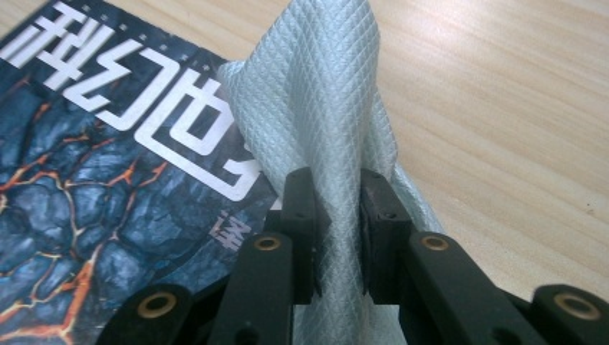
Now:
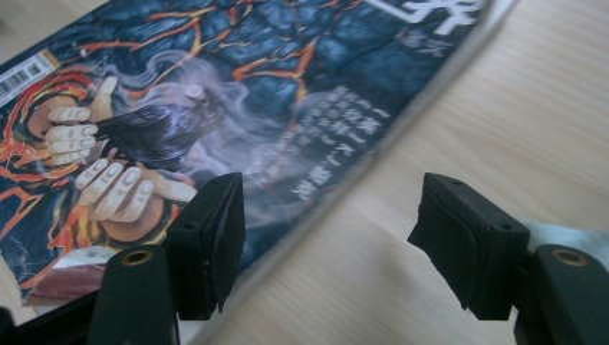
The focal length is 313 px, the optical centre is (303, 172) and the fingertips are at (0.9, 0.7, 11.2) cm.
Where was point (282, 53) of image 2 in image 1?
[45, 288]
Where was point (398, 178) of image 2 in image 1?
out of view
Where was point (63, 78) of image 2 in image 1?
out of view
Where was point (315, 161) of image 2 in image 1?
out of view
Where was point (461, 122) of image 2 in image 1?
out of view
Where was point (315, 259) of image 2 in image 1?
out of view
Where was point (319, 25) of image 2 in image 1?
[104, 221]
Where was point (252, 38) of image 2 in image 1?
[2, 264]
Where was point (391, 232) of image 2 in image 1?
out of view
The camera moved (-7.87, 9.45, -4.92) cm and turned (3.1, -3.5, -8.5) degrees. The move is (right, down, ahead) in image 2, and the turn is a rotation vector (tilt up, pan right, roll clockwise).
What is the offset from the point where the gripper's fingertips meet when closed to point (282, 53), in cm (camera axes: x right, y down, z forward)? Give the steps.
Match in image 1: (45, 288)
Lens distortion: small
Corrected for the turn = (45, 288) rotated by (-3.1, 3.5, 8.5) degrees = (57, 264)
Disparity in x = 57 - 282 = -225 px
Pixels from centre = 57 - 303 = -246 px
Depth = (focal length * move right - pixels from centre * move ahead) / disparity = (313 * (-7.87) - (-246) * (-4.92)) / (-225) = (-2463.31 - 1210.32) / (-225) = -3673.63 / (-225) = 16.3 cm
Right of the camera = (x - centre x) * depth / focal length = (282 - 303) * 16.3 / 313 = -1.1 cm
Down from the camera = (y - centre y) * depth / focal length = (53 - 172) * 16.3 / 313 = -6.2 cm
From the fingertips = (right, down, depth) - fingertips = (-1.1, -6.2, 16.3) - (0.9, 0.7, 11.2) = (-2.0, -6.9, 5.1) cm
Between the fingers? no
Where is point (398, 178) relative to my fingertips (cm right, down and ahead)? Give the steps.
Match in image 1: out of view, so can't triangulate
Estimated depth ≈ 14.1 cm
Right of the camera = (x - centre x) * depth / focal length = (398 - 303) * 14.1 / 313 = 4.3 cm
Down from the camera = (y - centre y) * depth / focal length = (178 - 172) * 14.1 / 313 = 0.3 cm
From the fingertips = (right, down, depth) - fingertips = (4.3, 0.3, 14.1) - (0.9, 0.7, 11.2) = (3.4, -0.4, 2.9) cm
Between the fingers? no
